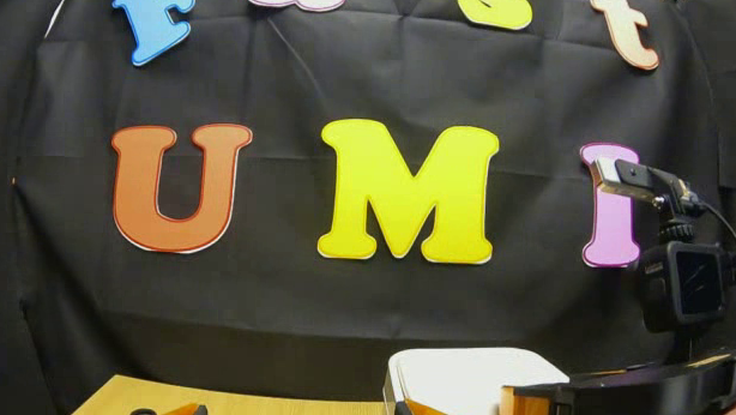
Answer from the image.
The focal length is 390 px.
Q: Please report the distance between the lens and the spot at (263, 17). Tell me briefly.
A: The depth of the spot at (263, 17) is 73 cm.
Q: How far away does the spot at (415, 102) sit from the point where this was shot? Use a full sentence.
A: Measured from the camera, the spot at (415, 102) is 76 cm away.
Q: Can you estimate how far the spot at (415, 102) is from the spot at (263, 17)? Use a full sentence.
A: The actual distance between the spot at (263, 17) and the spot at (415, 102) is close to 39 cm.
Q: Looking at this photo, what's the depth of the spot at (34, 107)? Use a full sentence.
A: Looking through the camera, the spot at (34, 107) is about 63 cm away.
